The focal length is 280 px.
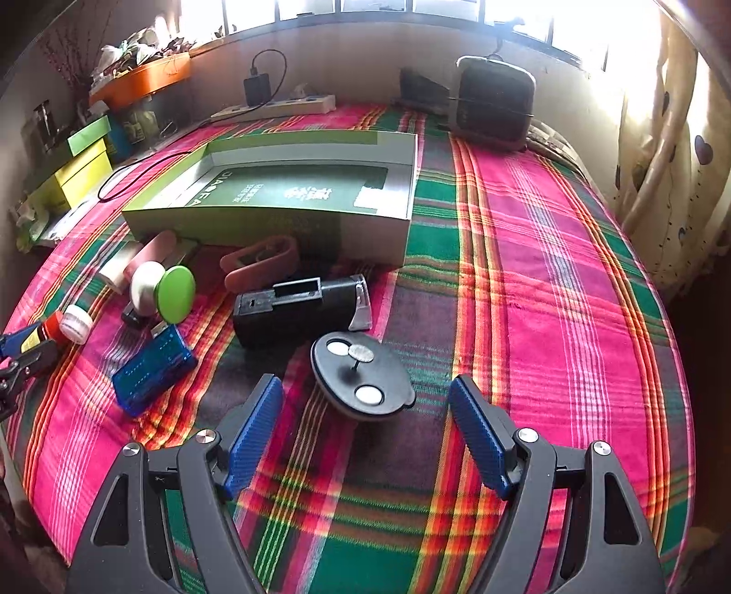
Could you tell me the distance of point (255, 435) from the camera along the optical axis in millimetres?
81

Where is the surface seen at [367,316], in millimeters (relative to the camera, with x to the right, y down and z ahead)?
(2, 5, 131)

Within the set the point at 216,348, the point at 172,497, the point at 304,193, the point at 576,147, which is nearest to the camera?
the point at 172,497

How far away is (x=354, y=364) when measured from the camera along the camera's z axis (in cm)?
11.0

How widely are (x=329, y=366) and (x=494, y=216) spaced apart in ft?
0.605

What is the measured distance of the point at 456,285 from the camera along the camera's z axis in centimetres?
15.8

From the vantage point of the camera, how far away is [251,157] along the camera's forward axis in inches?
10.41

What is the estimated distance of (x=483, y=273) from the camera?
6.50 inches

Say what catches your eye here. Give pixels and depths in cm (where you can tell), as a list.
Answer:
- curtain (676, 137)
- green open box (293, 197): 21.6 cm
- black speaker (496, 105): 26.8 cm
- black oval disc (363, 375): 10.7 cm
- blue translucent case (153, 368): 10.9 cm

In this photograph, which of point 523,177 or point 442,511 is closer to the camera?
point 442,511

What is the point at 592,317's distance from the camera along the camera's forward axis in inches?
5.64

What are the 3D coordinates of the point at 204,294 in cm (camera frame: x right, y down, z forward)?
(-9.9, -0.8, 15.6)

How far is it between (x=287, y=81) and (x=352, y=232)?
554 millimetres

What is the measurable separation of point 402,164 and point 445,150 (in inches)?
3.66

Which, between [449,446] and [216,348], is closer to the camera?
[449,446]

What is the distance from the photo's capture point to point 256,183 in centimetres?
23.5

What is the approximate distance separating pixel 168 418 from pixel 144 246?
0.139 m

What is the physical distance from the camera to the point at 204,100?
0.481m
